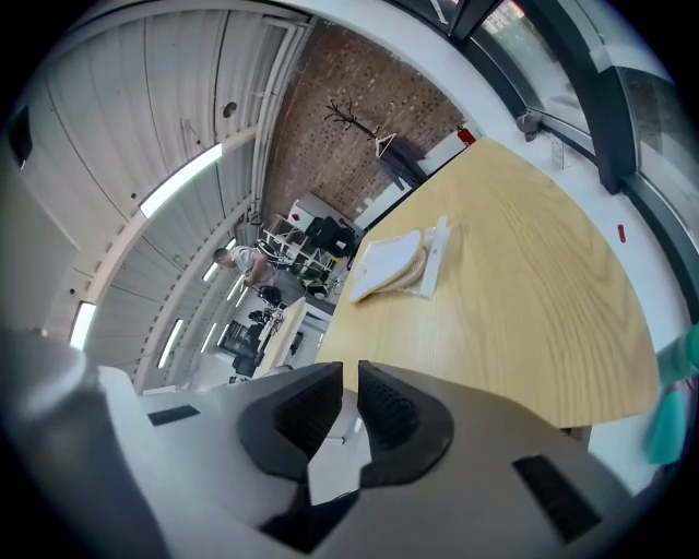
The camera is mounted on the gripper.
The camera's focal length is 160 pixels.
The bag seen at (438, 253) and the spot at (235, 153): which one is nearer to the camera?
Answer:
The bag seen at (438, 253) is closer to the camera.
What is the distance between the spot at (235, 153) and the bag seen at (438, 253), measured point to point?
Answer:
Looks like 367.6 cm.
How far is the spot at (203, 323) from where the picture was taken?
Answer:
432.7 cm.
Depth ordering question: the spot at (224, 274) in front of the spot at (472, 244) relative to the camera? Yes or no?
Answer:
No.
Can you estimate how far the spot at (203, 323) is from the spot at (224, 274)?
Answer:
approx 182.8 cm
